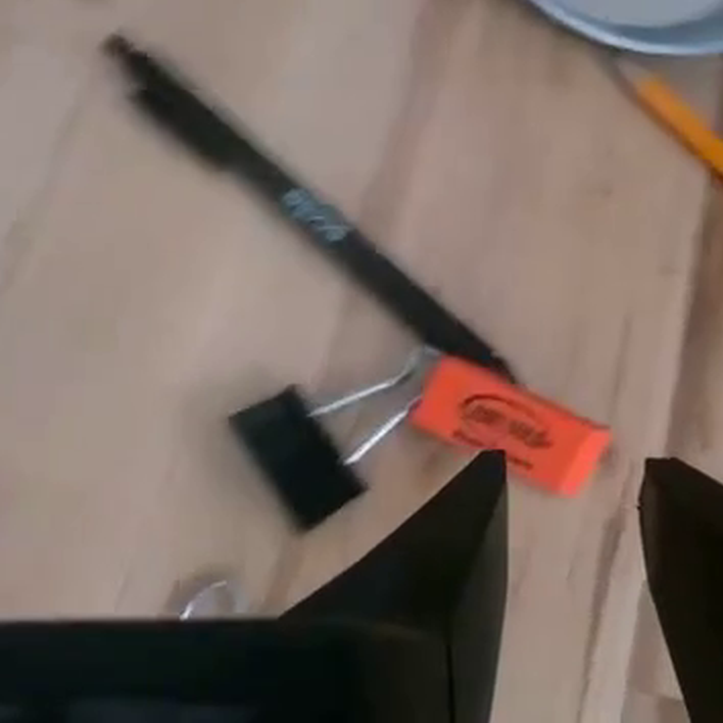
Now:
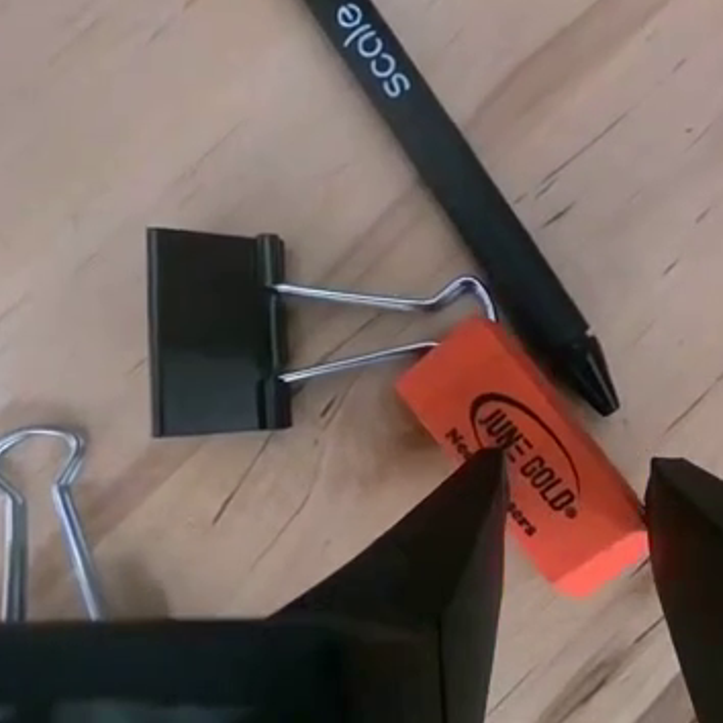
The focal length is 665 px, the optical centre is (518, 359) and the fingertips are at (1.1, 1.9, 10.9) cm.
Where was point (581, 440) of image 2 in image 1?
[531, 399]
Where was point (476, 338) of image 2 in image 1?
[443, 371]
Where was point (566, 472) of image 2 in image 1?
[534, 421]
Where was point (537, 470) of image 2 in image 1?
[516, 427]
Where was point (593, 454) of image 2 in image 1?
[542, 404]
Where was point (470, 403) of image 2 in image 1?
[459, 410]
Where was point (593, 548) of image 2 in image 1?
[571, 456]
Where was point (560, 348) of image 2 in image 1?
[487, 362]
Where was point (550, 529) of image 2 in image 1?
[540, 460]
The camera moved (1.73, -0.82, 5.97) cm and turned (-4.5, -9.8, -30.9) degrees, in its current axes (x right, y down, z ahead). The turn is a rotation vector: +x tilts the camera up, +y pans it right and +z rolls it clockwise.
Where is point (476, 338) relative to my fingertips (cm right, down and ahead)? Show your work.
In image 1: (443, 371)
Lens distortion: small
Corrected for the turn = (443, 371) rotated by (4.5, 9.8, 30.9) degrees = (570, 311)
Disparity in x = 570 − 476 = 94 px
Pixels from centre = 570 − 518 = 52 px
Depth = (focal length × move right − pixels from centre × move ahead) / disparity = (665 × 1.73 − 52 × 5.97) / 94 = (1150.45 − 310.44) / 94 = 840.01 / 94 = 8.9 cm
Right of the camera = (x − centre x) × depth / focal length = (476 − 518) × 8.9 / 665 = -0.6 cm
Down from the camera = (y − centre y) × depth / focal length = (338 − 359) × 8.9 / 665 = -0.3 cm
From the fingertips = (right, down, depth) − fingertips = (-0.6, -0.3, 8.9) − (1.1, 1.9, 10.9) = (-1.7, -2.2, -2.0) cm
Between the fingers? no
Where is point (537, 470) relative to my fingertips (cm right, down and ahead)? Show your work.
In image 1: (516, 427)
Lens distortion: small
Corrected for the turn = (516, 427) rotated by (4.5, 9.8, 30.9) degrees = (604, 397)
Disparity in y = 397 − 470 = -73 px
Pixels from centre = 397 − 359 = 38 px
Depth = (focal length × move down − pixels from centre × move ahead) / disparity = (665 × (-0.82) − 38 × 5.97) / (-73) = (-545.3 − 226.86) / (-73) = -772.16 / (-73) = 10.6 cm
Right of the camera = (x − centre x) × depth / focal length = (537 − 518) × 10.6 / 665 = 0.3 cm
Down from the camera = (y − centre y) × depth / focal length = (470 − 359) × 10.6 / 665 = 1.8 cm
From the fingertips = (right, down, depth) − fingertips = (0.3, 1.8, 10.6) − (1.1, 1.9, 10.9) = (-0.8, -0.1, -0.3) cm
Between the fingers? yes
